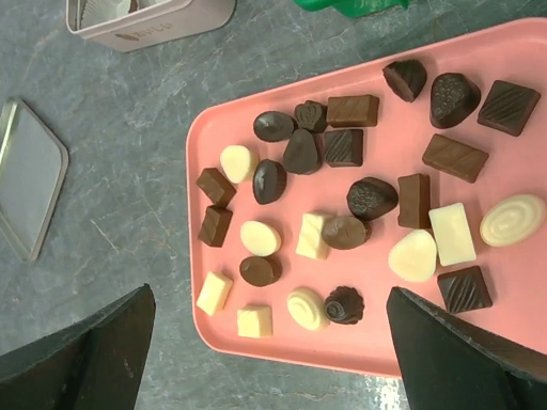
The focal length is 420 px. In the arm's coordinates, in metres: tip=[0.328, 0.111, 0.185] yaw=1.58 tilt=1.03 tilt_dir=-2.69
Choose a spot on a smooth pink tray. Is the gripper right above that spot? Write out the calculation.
Smooth pink tray: pixel (545, 278)
Spot straight below the gripper: (405, 273)
Gap right in the image ~ 0.077 m
Gap up in the image ~ -0.002 m
Image right, in the arm's axes = (cos(yaw), sin(yaw)) = (cos(1.58), sin(1.58)) = (-0.009, 1.000)
Image up, in the arm's axes = (-sin(yaw), cos(yaw)) = (-1.000, -0.009)
Move = gap right * image right + gap up * image up = 0.077 * (-0.009, 1.000) + (-0.002) * (-1.000, -0.009) = (0.001, 0.077) m
Target = tip + move = (0.328, 0.111) + (0.001, 0.077) = (0.329, 0.188) m
Distance to move = sqrt(0.001**2 + 0.077**2) = 0.077 m
Lined up (within 0.02 m)? 0.077 >= 0.02, so no
